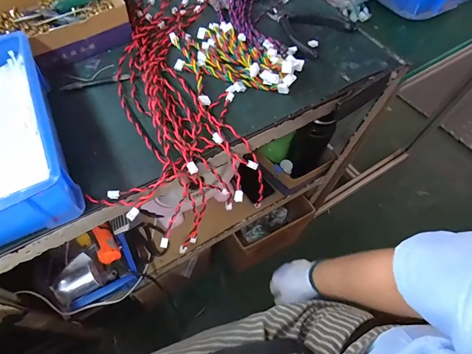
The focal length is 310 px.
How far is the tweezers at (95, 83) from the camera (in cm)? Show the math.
Edges: (59, 88), (129, 77)
Physical size across the line of sight ≈ 11.6 cm
Size in pixels = √((129 − 59)² + (88 − 77)²) = 71 px
Depth = focal length × physical size / size in pixels = 310 × 11.6 / 71 = 50.6 cm
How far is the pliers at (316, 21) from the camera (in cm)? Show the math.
Edges: (265, 12), (355, 30)
Physical size across the line of sight ≈ 16.5 cm
Size in pixels = √((355 − 265)² + (30 − 12)²) = 92 px
Depth = focal length × physical size / size in pixels = 310 × 16.5 / 92 = 55.6 cm
